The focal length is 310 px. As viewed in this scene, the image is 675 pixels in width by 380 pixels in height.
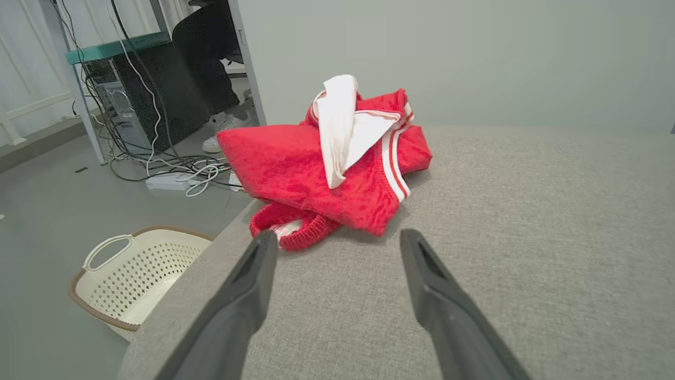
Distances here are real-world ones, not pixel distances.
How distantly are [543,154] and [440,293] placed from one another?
36.2 centimetres

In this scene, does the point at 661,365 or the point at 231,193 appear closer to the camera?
the point at 661,365

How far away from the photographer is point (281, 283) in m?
0.246

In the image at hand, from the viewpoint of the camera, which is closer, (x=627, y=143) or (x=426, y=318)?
(x=426, y=318)

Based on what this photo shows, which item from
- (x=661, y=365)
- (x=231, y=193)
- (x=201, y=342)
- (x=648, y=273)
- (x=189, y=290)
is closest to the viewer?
(x=201, y=342)

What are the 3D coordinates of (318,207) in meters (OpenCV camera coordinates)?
(-0.016, 0.015, 0.259)

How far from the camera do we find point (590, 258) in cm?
21.0

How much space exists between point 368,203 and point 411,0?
57.2cm

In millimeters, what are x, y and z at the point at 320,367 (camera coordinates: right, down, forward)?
(-11, 112, 184)

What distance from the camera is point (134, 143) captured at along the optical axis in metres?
1.426

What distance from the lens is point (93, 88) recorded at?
1293 mm

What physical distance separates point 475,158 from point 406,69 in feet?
1.400

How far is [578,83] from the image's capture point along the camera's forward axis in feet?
2.034

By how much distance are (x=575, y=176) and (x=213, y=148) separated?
147.0 centimetres

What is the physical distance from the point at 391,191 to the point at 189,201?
107.8 centimetres

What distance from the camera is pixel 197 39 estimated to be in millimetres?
1256

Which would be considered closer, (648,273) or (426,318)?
(426,318)

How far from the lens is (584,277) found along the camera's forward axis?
198 mm

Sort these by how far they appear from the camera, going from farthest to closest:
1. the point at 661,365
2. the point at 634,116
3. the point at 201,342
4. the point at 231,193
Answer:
1. the point at 231,193
2. the point at 634,116
3. the point at 661,365
4. the point at 201,342

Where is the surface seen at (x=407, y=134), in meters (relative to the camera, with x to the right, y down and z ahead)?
(0.075, -0.058, 0.330)

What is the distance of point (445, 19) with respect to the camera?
648 mm

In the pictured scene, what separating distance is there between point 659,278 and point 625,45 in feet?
1.994

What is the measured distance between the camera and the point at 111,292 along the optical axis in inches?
26.26
